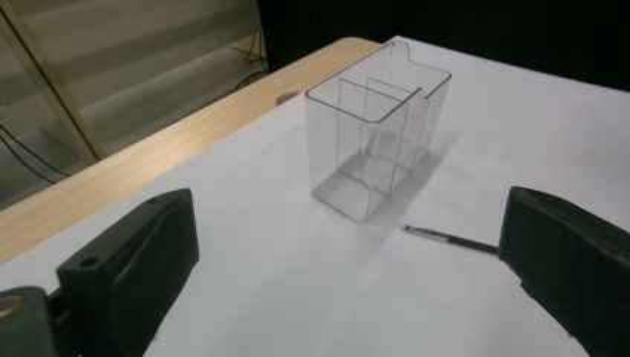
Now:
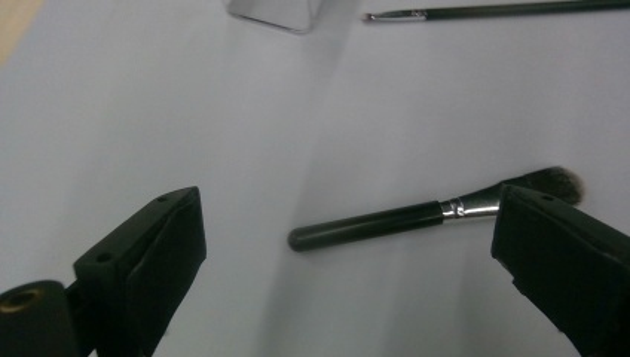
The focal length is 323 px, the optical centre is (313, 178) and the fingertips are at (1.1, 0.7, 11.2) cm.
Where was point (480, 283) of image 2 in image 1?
out of view
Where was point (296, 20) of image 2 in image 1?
[356, 212]
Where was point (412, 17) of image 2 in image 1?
[438, 237]
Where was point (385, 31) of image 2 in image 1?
[417, 240]
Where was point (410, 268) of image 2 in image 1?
out of view
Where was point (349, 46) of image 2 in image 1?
[389, 242]
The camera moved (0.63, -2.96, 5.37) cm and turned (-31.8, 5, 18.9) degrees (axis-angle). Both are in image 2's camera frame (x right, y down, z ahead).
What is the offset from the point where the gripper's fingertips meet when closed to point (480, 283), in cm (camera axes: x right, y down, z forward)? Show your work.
In image 1: out of view, so can't triangulate
Estimated depth ≈ 14.8 cm
Right of the camera = (x - centre x) * depth / focal length = (480 - 313) * 14.8 / 323 = 7.7 cm
Down from the camera = (y - centre y) * depth / focal length = (283 - 178) * 14.8 / 323 = 4.8 cm
Offset = (right, down, depth) - fingertips = (7.7, 4.8, 14.8) - (1.1, 0.7, 11.2) = (6.6, 4.1, 3.6) cm
Between the fingers? no
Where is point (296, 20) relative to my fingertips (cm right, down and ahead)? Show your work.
In image 1: (356, 212)
Lens distortion: small
Corrected for the turn = (356, 212) rotated by (31.8, -5, -18.9) degrees = (308, 12)
Shift in x = 308 - 296 = 12 px
Pixels from centre = 308 - 313 = -5 px
Depth = (focal length * move right - pixels from centre * move ahead) / shift = (323 * 0.63 - (-5) * 5.37) / 12 = (203.49 - (-26.85)) / 12 = 230.34 / 12 = 19.2 cm
Right of the camera = (x - centre x) * depth / focal length = (296 - 313) * 19.2 / 323 = -1.0 cm
Down from the camera = (y - centre y) * depth / focal length = (20 - 178) * 19.2 / 323 = -9.4 cm
Offset = (right, down, depth) - fingertips = (-1.0, -9.4, 19.2) - (1.1, 0.7, 11.2) = (-2.1, -10.1, 8.0) cm
Between the fingers? no
